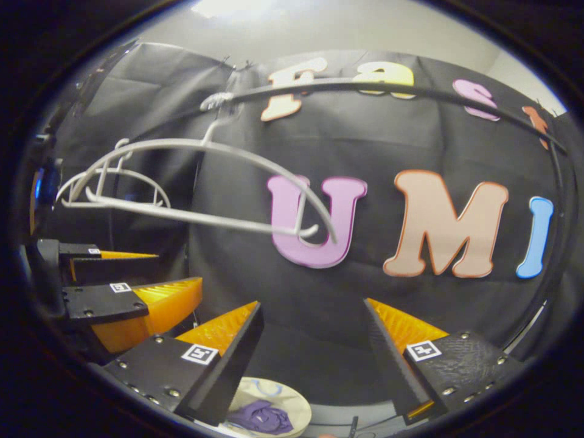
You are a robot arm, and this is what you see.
In this photo, of the spot at (230, 176) and the spot at (459, 170), the more distant one is the spot at (230, 176).
The 3D distance between the spot at (364, 340) and the spot at (459, 170) comes to 0.606m.
In camera coordinates, the spot at (345, 121) has a depth of 0.509m.
